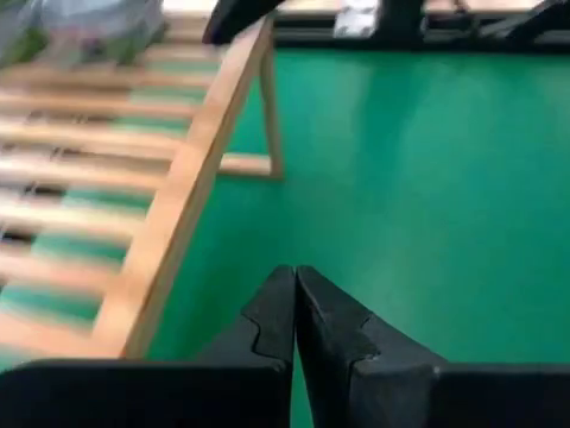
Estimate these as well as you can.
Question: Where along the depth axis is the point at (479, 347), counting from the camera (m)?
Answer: It's about 0.294 m away.

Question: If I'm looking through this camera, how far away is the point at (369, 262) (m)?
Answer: Roughly 0.345 m.

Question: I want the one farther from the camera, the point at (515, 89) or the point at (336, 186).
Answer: I think the point at (515, 89).

